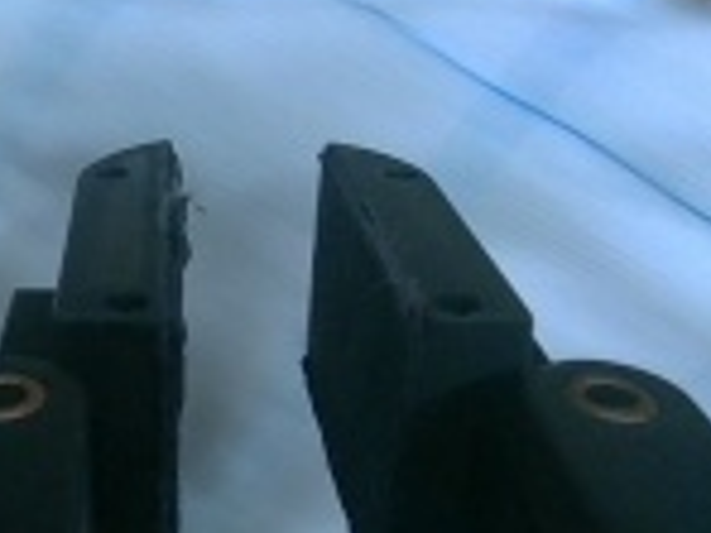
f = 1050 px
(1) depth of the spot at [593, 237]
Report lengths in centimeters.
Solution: 16.4cm.
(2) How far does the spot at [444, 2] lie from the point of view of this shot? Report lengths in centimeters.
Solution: 17.6cm.
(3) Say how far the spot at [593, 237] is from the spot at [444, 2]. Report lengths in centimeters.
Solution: 4.5cm.
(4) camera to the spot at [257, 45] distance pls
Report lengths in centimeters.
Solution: 16.2cm.
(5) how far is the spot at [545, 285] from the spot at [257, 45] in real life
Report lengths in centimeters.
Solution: 5.6cm.
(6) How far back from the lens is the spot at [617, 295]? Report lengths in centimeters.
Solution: 16.1cm.
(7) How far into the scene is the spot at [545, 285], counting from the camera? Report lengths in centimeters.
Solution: 15.8cm.
